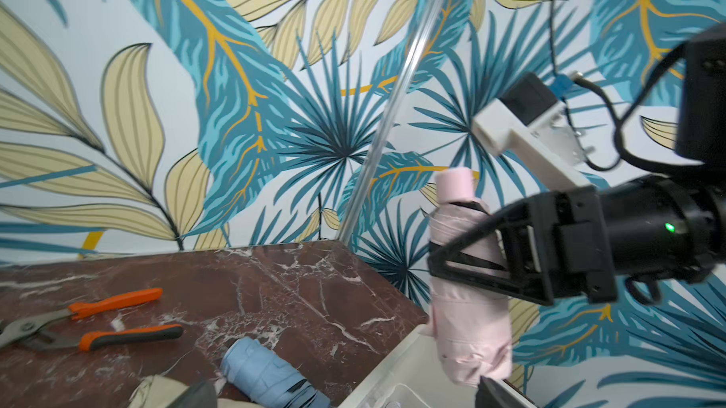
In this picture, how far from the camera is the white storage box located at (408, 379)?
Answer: 42.9cm
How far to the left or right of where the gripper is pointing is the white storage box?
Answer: Right 10.6cm
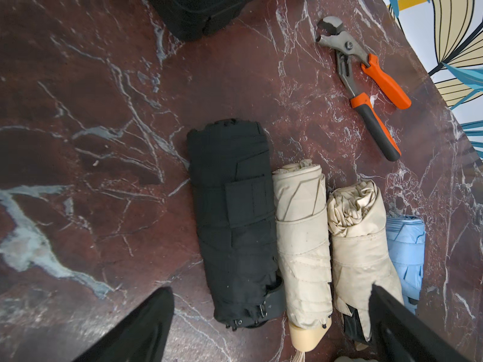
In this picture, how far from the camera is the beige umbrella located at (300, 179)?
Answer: 17.1cm
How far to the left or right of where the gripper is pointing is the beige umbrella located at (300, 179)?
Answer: Right 2.7cm
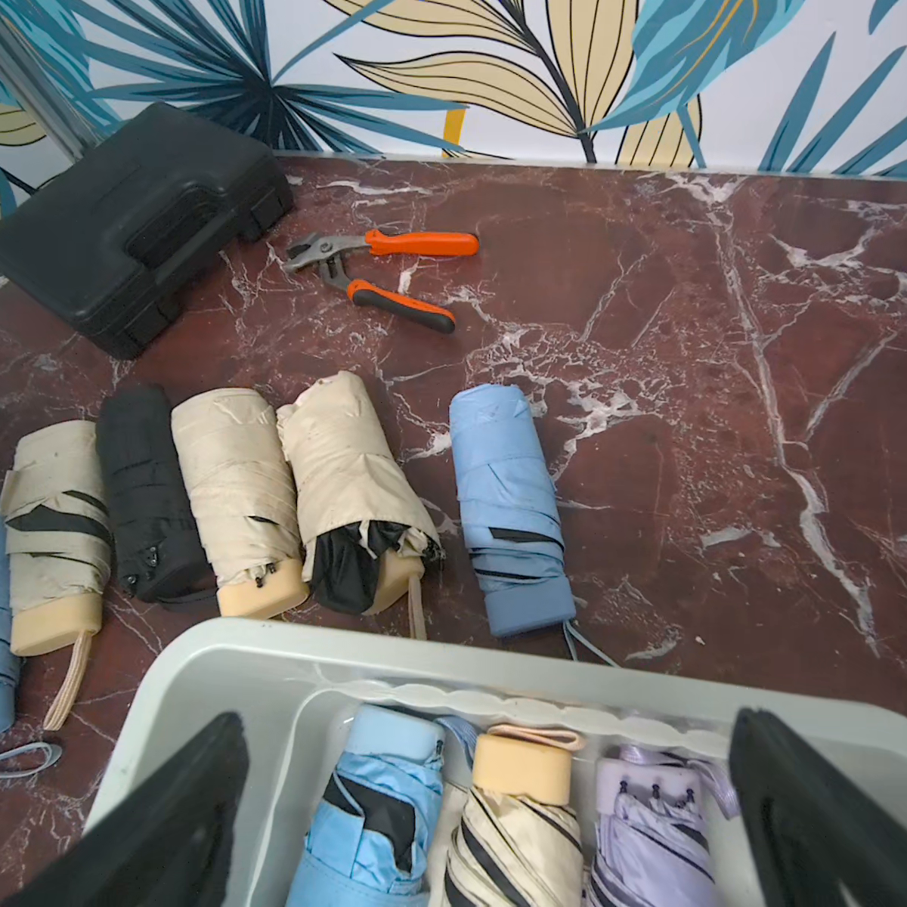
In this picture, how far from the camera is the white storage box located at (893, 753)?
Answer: 16.1cm
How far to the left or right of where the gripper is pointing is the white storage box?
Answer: Right 12.7cm
